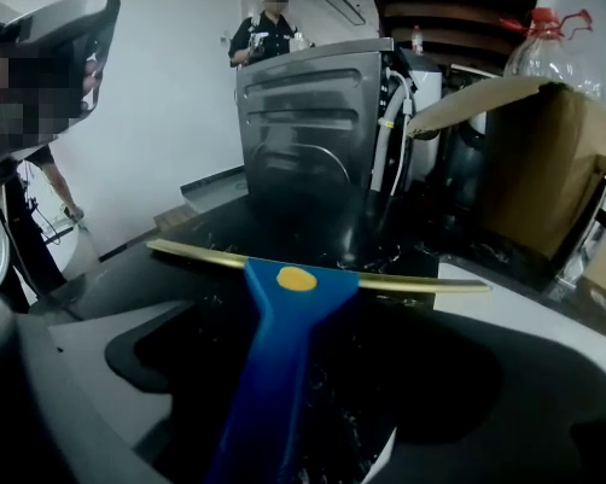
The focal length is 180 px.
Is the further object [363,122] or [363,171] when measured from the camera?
[363,171]

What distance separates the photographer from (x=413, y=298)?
13.9 centimetres

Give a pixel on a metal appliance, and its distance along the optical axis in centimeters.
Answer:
[307,126], 43.5 centimeters

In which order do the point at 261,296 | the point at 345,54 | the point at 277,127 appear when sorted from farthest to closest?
1. the point at 277,127
2. the point at 345,54
3. the point at 261,296

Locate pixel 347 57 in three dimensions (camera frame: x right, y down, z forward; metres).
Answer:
(0.105, -0.395, 0.276)

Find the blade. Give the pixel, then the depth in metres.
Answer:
[421,286], 0.140 metres

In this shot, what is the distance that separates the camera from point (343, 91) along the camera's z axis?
0.331 metres

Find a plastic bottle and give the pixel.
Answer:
[542,41]

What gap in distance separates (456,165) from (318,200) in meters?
1.122

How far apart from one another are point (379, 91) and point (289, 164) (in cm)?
33.6

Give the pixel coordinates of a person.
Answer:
(271, 23)

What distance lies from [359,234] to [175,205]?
6.349 feet

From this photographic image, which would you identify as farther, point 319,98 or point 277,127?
point 277,127

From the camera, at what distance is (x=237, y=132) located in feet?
5.686

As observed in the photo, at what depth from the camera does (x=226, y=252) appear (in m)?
0.163

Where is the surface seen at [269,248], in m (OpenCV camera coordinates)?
(-0.034, 0.006, 0.185)

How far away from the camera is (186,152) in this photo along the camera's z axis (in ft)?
4.625

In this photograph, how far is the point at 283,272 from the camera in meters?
0.127

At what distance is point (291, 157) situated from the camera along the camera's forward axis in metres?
0.525

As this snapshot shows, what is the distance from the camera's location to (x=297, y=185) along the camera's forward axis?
1.062ft

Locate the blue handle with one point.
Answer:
(271, 379)

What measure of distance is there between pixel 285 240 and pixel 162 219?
1782 millimetres
